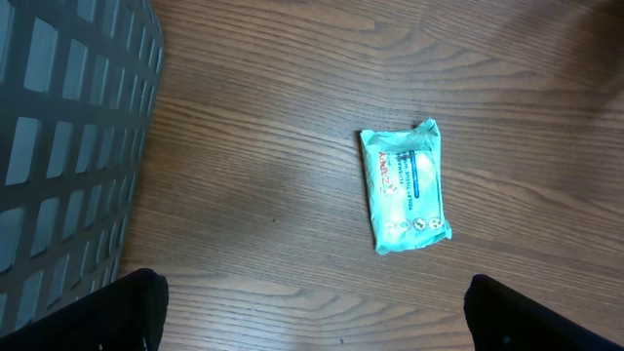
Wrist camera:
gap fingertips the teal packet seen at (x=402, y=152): 9.4in.
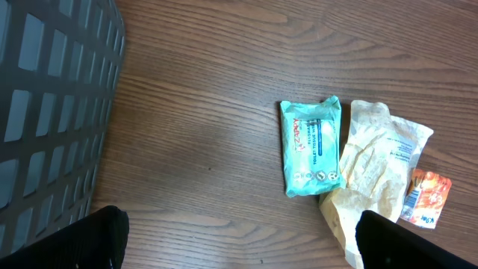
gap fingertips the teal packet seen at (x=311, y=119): 9.2in.
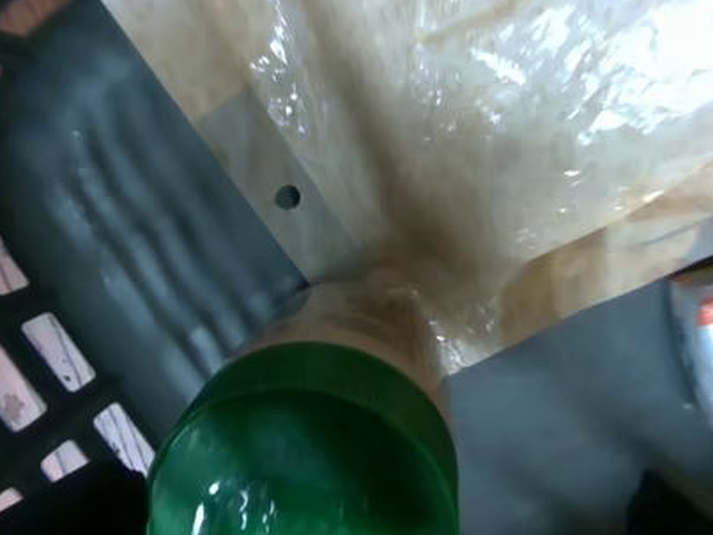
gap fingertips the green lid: 0.8in.
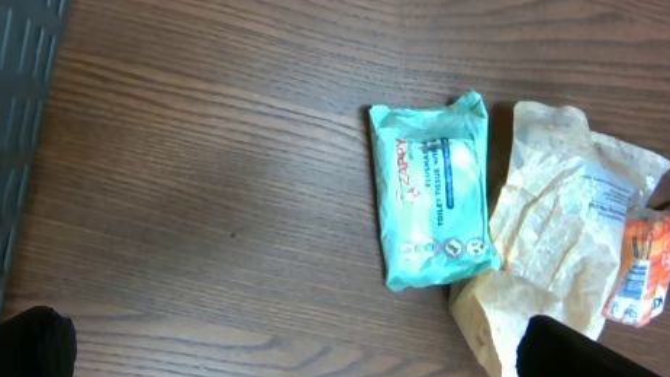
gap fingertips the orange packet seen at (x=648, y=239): 12.4in.
